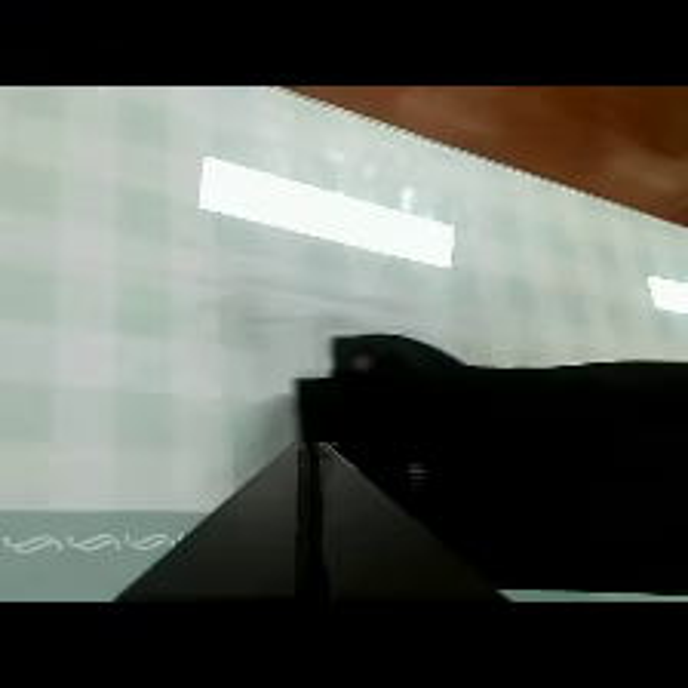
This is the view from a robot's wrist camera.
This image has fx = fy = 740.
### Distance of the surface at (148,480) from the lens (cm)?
46.2 cm

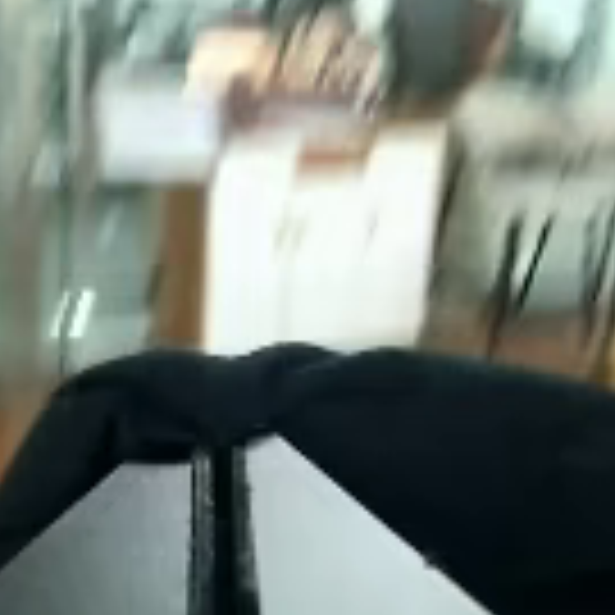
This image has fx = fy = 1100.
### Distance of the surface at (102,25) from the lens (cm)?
201.7 cm

